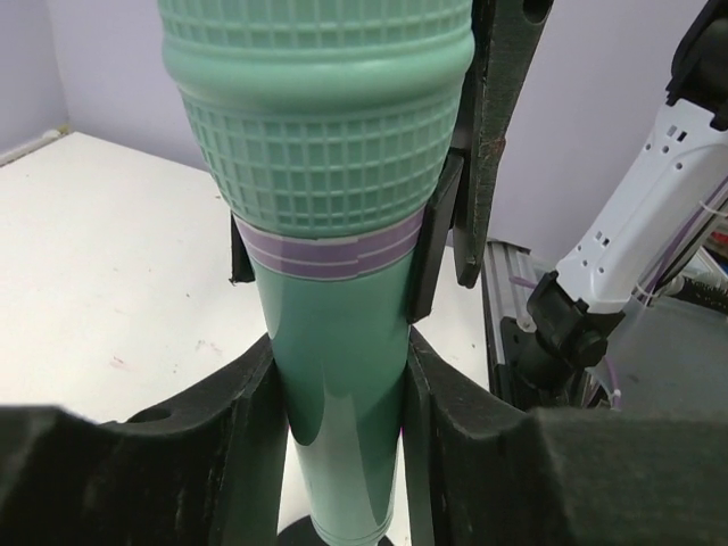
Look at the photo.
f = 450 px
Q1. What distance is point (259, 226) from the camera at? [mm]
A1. About 77 millimeters.

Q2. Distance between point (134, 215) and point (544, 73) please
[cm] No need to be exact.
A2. Around 60 centimeters.

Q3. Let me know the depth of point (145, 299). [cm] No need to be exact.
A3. I'd estimate 49 centimeters.

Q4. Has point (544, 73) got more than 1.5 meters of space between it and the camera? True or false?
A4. False.

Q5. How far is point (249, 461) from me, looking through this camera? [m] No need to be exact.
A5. 0.08 meters.

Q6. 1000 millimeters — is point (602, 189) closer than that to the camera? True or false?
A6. True.

